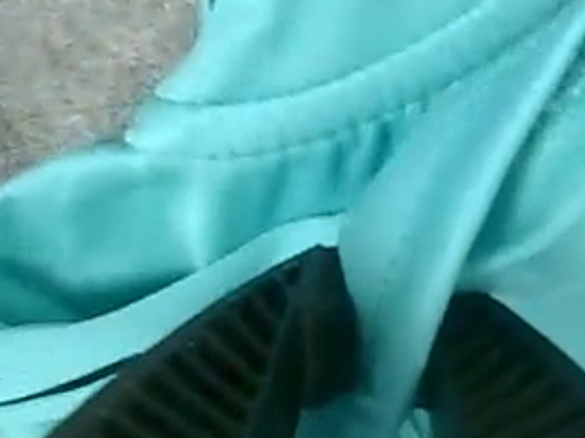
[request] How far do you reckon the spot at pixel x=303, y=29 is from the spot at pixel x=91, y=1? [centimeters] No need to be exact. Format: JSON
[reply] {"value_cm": 4}
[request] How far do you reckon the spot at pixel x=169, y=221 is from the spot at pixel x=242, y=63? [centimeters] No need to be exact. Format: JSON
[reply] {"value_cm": 3}
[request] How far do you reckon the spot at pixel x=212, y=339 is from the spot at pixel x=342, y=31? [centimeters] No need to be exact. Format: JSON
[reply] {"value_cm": 5}
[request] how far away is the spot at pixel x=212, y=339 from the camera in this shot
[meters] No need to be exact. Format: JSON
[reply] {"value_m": 0.11}
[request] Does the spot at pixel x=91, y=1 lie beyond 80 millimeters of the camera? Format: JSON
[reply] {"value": true}
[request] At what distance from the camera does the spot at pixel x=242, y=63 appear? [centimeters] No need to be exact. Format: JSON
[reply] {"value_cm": 14}
